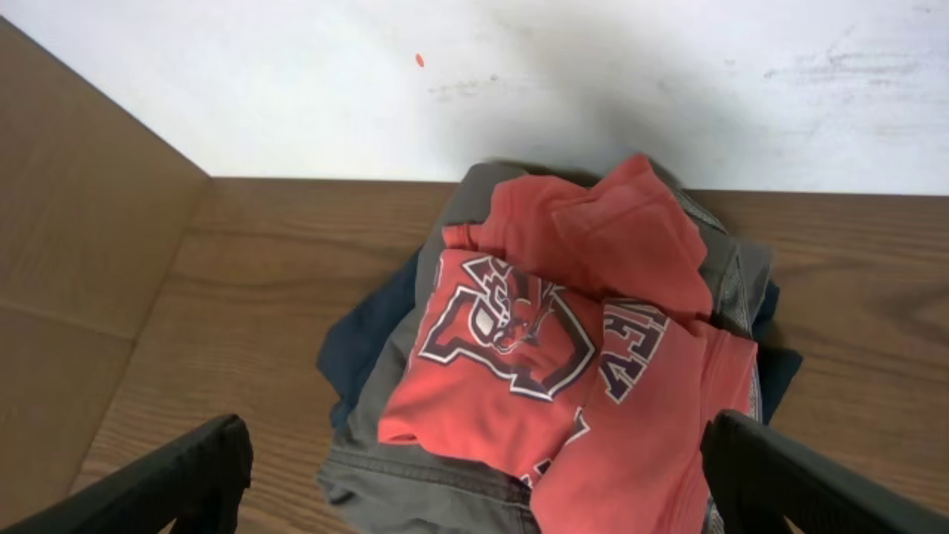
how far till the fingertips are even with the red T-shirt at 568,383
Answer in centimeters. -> 13.8 cm
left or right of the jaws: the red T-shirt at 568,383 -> Right
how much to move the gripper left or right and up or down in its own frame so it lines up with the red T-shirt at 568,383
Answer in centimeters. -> Right by 4.9 cm, down by 10.0 cm
